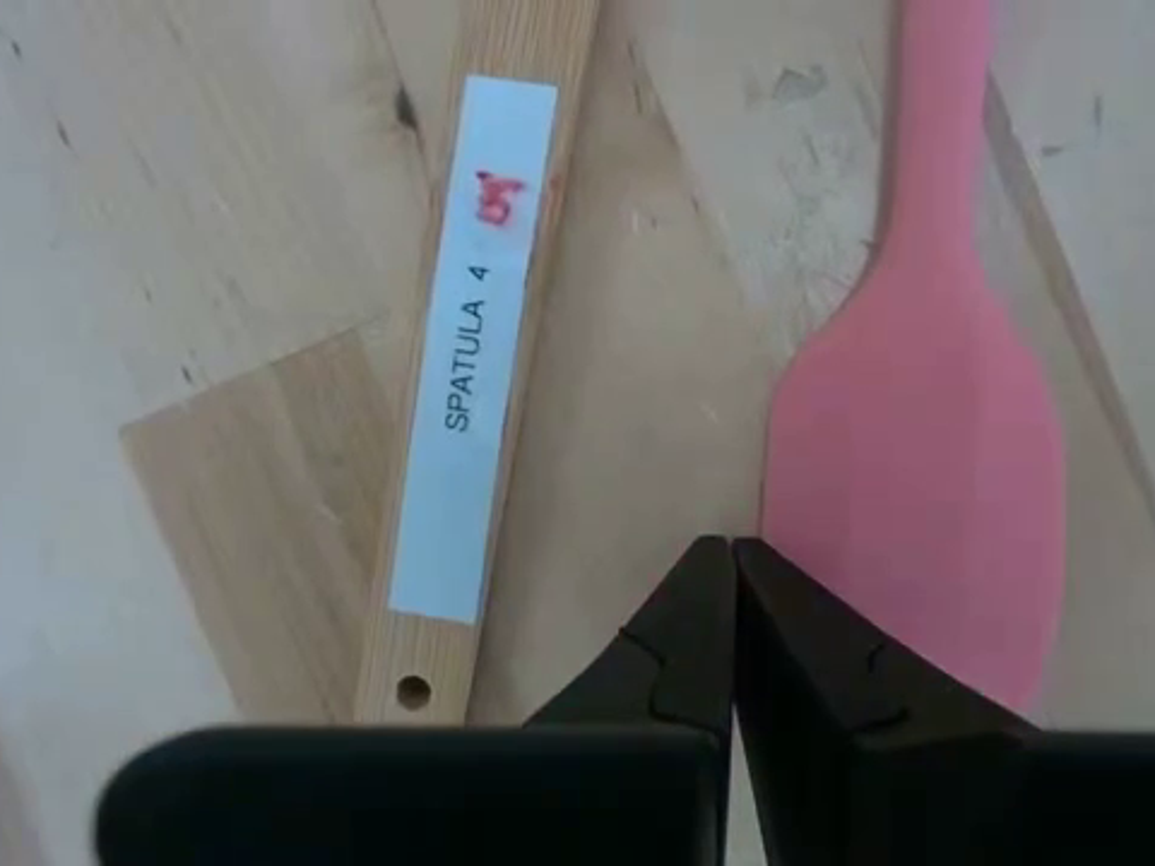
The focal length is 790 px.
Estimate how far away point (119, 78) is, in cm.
9.7
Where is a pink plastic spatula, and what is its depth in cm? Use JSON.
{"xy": [915, 455], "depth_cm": 10.0}
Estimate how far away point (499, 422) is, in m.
0.10
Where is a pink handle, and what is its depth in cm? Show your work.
Location: (942, 44)
Opposite edges: (899, 122), (980, 128)
Size in the image = √((980 - 899)² + (128 - 122)²) = 81 px
Physical size ≈ 1.0 cm
Depth = focal length · physical size / size in the image = 790 · 1.0 / 81 = 9.8 cm
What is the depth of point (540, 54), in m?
0.10
